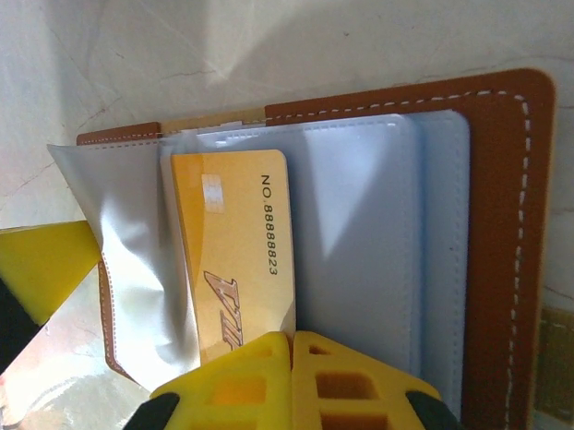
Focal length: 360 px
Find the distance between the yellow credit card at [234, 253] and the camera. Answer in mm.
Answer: Close to 95 millimeters.
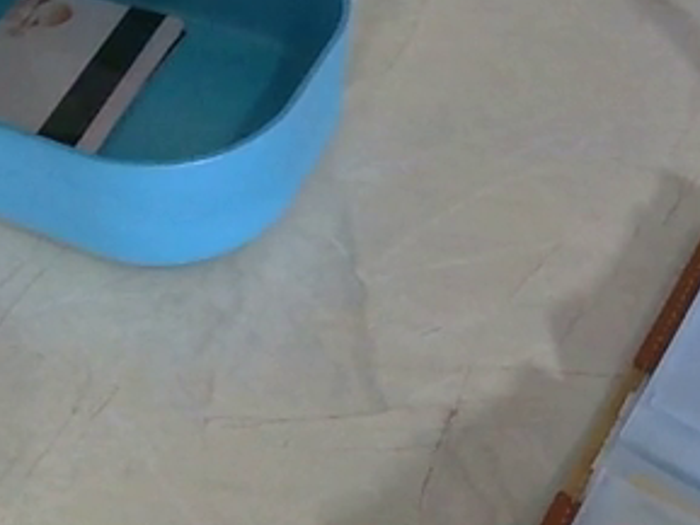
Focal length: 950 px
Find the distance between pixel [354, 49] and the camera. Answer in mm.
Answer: Close to 307 millimeters.
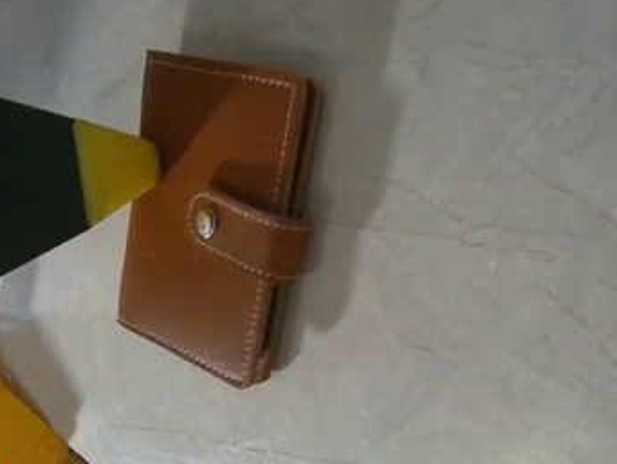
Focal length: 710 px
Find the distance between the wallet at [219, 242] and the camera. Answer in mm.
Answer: Close to 235 millimeters.
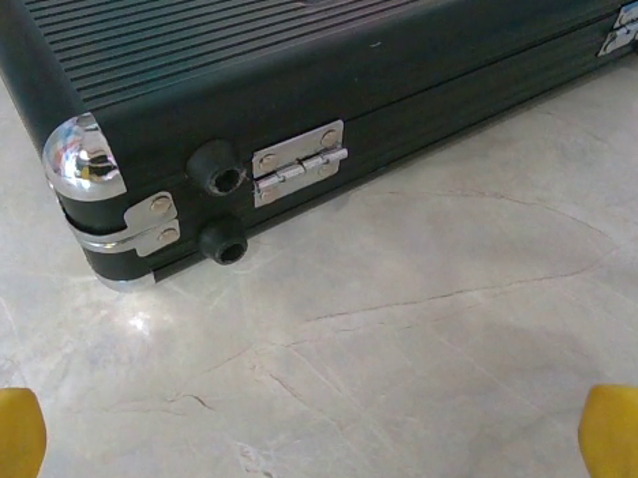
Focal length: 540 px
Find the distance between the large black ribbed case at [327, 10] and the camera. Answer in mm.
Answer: Close to 162 millimeters.
